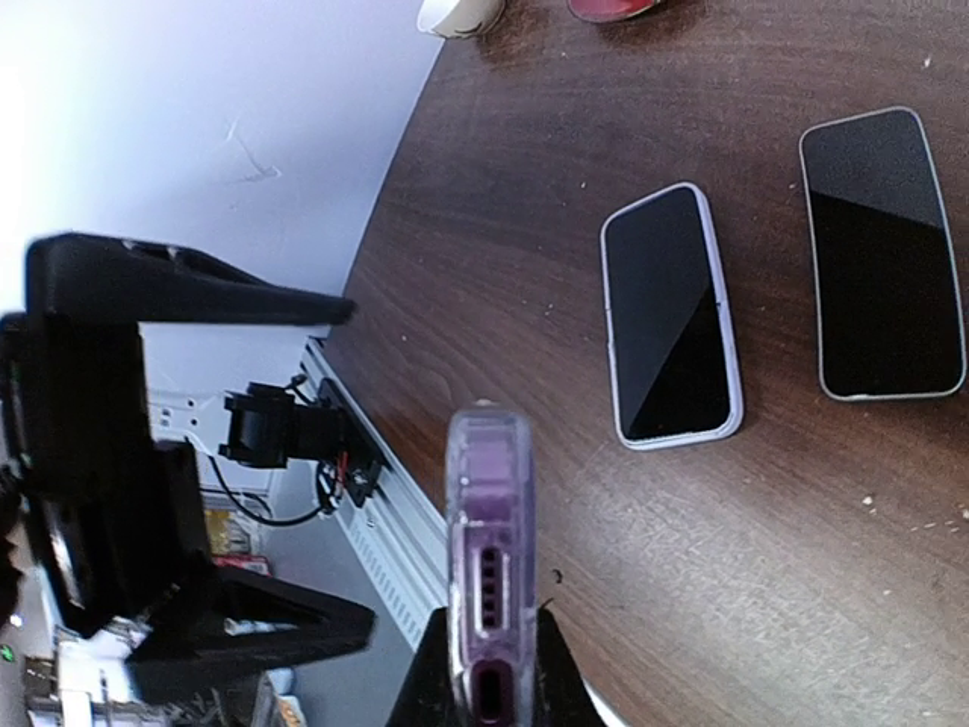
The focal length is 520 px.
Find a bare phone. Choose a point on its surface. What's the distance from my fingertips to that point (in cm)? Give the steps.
Where the fingertips would meet: pixel (500, 635), depth ≈ 9.2 cm
Bare phone: pixel (492, 612), depth ≈ 5.8 cm
Ahead = object depth − fingertip depth = 5.8 − 9.2 = -3.4 cm
Right of the fingertips ≈ -0.2 cm
Down from the fingertips ≈ -2.4 cm
Straight-line distance = √(ahead² + right² + down²) = √((-3.4)² + (-0.2)² + (-2.4)²) = 4.2 cm
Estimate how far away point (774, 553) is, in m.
0.21
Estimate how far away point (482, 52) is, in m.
0.52
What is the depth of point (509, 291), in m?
0.40
